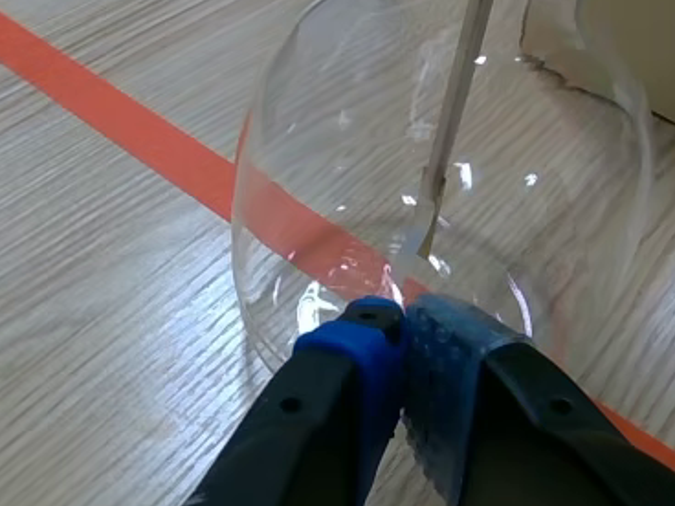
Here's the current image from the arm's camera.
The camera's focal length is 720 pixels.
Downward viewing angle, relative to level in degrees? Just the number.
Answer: 49
